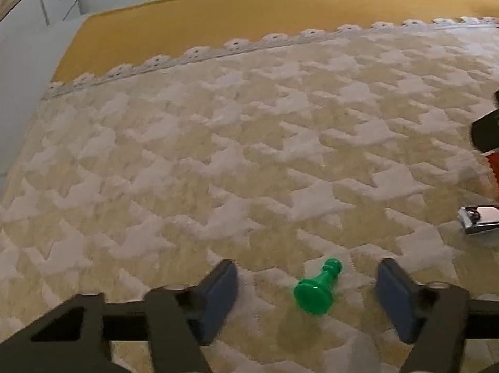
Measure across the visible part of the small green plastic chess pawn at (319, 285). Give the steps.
Real size ≈ 1.4 cm
Edge pixels: (300, 280), (333, 289)
Apparent size = √((333 - 300)² + (289 - 280)²) = 34 px
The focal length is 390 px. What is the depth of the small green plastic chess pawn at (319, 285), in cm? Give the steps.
Depth = focal length × real size / apparent size = 390 × 1.4 / 34 = 16.1 cm
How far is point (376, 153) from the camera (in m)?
0.226
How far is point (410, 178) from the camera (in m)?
0.211
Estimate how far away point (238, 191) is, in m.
0.205
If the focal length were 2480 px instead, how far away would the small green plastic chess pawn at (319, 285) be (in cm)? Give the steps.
Depth = focal length × real size / apparent size = 2480 × 1.4 / 34 = 102.1 cm
